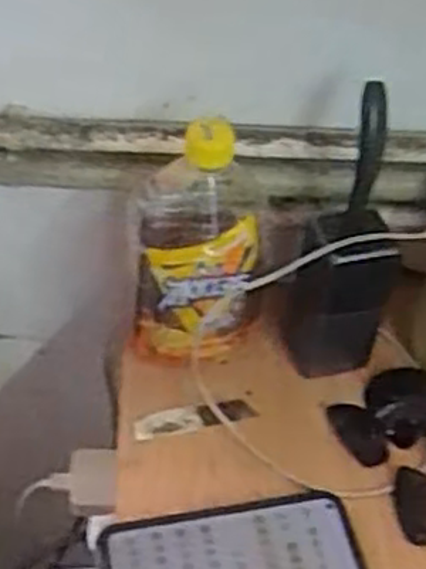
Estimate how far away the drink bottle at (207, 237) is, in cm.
66.5
